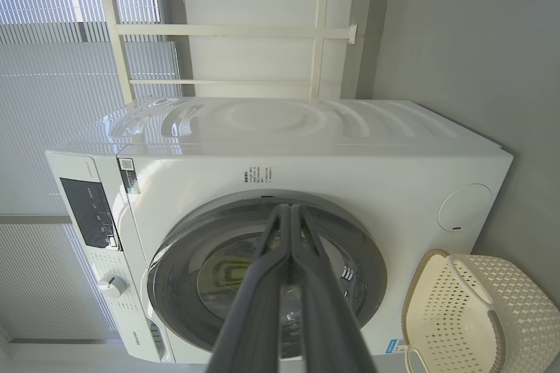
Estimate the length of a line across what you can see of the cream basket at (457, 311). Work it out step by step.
Physical span: about 28.0 cm
Edge pixels: (402, 311), (559, 311)
Span in the image = 559 - 402 = 157 px
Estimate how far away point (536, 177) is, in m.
0.437
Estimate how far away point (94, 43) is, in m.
1.165
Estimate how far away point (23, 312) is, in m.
1.906
